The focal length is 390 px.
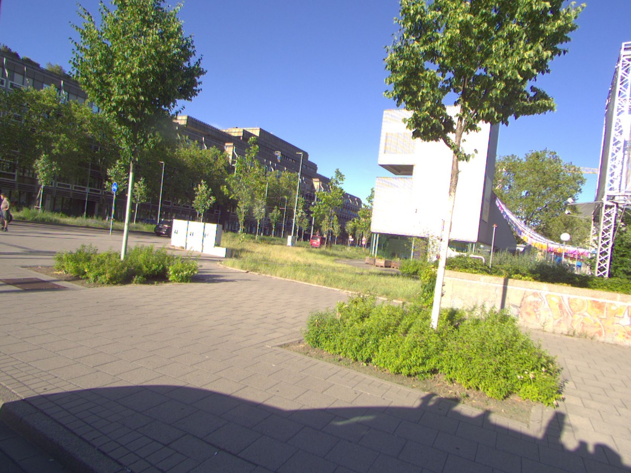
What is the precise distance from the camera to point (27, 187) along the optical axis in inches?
2351

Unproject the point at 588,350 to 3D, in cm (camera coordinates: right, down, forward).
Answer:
(461, 186, 630)

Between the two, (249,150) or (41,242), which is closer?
(41,242)

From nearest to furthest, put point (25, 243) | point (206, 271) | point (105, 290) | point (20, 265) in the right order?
point (105, 290) → point (20, 265) → point (206, 271) → point (25, 243)

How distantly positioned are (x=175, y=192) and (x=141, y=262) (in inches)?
2672

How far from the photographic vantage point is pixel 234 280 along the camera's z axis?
9.88 metres

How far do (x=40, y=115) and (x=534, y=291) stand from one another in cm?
6309

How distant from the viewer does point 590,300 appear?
7284 mm

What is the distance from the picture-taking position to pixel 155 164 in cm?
6505

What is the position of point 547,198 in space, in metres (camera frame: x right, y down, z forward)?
(38.77, -6.19, 63.40)

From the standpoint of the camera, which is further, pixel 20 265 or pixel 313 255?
pixel 313 255

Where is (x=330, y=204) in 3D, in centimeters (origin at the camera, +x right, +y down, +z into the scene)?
(141, -284, 3648)

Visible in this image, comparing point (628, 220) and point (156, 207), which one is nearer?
point (628, 220)

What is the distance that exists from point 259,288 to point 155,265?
2298 mm

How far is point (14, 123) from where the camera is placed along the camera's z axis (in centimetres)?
4864

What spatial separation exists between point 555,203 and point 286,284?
6602 cm

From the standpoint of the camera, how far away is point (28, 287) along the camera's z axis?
22.4 feet

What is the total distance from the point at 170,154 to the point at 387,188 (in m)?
27.8

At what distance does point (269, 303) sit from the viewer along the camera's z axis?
295 inches

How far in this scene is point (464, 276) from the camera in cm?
856

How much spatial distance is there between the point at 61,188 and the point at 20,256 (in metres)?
62.8

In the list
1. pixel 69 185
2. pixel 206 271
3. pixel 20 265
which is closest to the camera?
pixel 20 265

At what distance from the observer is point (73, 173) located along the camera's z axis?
55.7 meters
